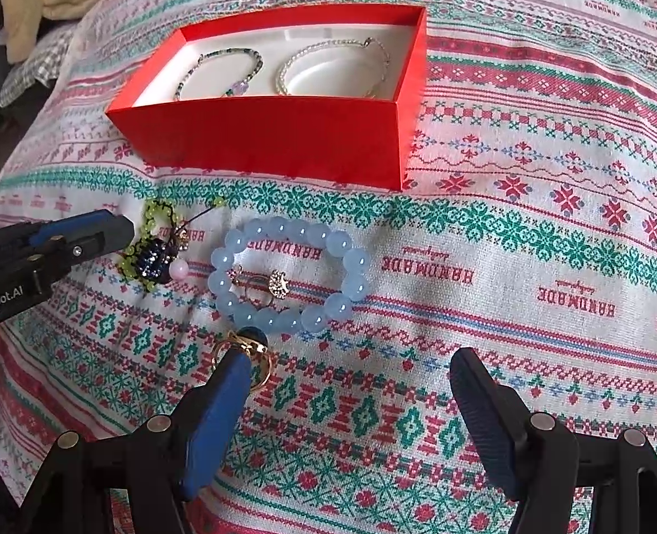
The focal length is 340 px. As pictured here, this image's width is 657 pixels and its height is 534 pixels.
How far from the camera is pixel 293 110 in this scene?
13.4 centimetres

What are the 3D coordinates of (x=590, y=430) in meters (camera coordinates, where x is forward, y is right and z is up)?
(0.100, 0.108, -0.069)

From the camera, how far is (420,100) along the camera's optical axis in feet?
0.584

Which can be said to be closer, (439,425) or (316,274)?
(439,425)

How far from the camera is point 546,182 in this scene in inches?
5.47

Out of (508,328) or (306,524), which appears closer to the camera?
(306,524)

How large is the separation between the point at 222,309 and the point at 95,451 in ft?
0.334

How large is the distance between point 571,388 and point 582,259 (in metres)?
0.059

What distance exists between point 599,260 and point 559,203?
33 millimetres

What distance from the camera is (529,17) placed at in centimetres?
19.7

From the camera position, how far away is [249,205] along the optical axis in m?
0.176

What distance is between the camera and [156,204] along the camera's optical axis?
200mm

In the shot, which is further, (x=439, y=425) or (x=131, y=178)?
(x=131, y=178)

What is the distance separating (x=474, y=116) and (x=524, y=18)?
0.148 meters

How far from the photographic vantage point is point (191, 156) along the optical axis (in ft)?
0.629

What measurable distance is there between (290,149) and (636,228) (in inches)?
7.04

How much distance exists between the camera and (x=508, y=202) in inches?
5.42

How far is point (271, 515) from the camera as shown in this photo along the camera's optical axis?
107 mm

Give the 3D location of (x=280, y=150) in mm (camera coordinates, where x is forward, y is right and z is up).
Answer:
(163, -24, 58)

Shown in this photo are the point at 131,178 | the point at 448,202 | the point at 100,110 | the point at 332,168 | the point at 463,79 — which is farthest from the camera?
the point at 100,110

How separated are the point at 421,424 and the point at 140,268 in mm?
159

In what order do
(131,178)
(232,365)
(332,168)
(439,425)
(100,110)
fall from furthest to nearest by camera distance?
(100,110), (131,178), (332,168), (439,425), (232,365)

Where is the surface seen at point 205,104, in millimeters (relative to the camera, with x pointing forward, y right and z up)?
(142, -59, 76)
